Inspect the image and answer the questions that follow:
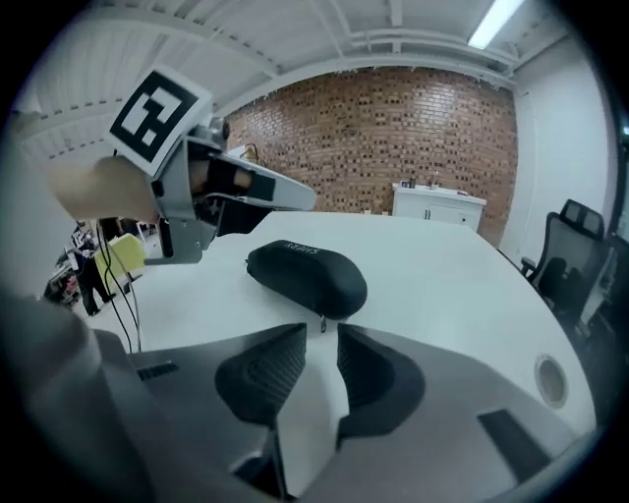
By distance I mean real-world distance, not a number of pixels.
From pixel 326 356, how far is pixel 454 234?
44.8 centimetres

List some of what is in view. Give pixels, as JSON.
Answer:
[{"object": "case", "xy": [308, 278]}]

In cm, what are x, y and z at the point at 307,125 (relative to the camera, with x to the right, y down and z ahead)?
(-12.5, -177.3, 172.3)

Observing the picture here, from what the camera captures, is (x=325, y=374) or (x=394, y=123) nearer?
(x=325, y=374)

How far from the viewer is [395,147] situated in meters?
1.469

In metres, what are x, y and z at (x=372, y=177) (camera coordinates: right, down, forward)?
(0.733, -0.961, 1.744)

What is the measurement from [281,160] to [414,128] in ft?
6.231

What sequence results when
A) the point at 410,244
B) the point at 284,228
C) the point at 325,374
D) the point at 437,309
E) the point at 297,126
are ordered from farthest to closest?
the point at 297,126
the point at 284,228
the point at 410,244
the point at 437,309
the point at 325,374

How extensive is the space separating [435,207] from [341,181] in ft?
4.002

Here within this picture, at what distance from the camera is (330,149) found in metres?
1.782

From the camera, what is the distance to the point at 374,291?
0.685 ft

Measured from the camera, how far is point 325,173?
195.9 cm

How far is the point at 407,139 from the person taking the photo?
4.491ft

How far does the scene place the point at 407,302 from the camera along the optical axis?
0.180m

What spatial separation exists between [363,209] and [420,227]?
67.66 inches

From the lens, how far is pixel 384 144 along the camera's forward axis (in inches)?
59.12

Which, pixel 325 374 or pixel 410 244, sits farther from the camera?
pixel 410 244

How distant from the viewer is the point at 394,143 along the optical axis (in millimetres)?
1450
